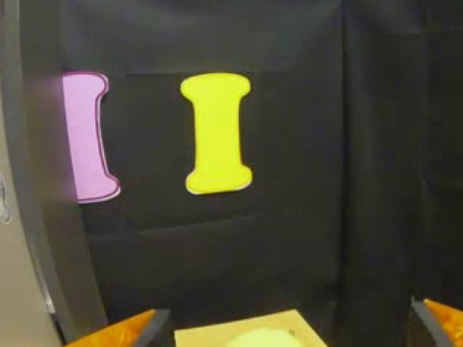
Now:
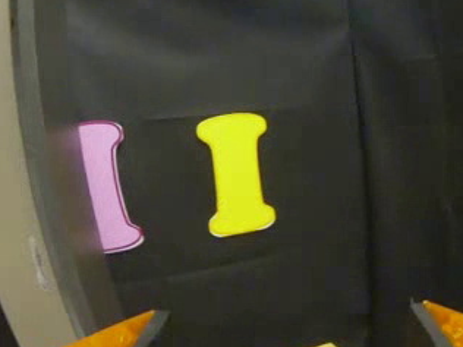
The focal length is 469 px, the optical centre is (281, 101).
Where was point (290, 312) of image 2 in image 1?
[257, 275]
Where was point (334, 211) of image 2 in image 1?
[311, 178]
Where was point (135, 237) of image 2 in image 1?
[111, 189]
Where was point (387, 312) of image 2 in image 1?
[356, 284]
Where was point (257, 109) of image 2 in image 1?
[242, 70]
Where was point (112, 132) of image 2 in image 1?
[96, 84]
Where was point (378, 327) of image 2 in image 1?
[347, 298]
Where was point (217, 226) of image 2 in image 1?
[194, 183]
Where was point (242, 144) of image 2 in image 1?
[225, 104]
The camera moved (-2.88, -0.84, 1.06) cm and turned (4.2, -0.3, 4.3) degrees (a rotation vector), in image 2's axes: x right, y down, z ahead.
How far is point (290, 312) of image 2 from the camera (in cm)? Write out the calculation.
In image 1: (257, 275)
Lens distortion: too large to triangulate
Depth ≈ 101.9 cm
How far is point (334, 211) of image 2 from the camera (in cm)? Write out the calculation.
In image 1: (311, 178)
Lens distortion: too large to triangulate
Depth ≈ 106.6 cm
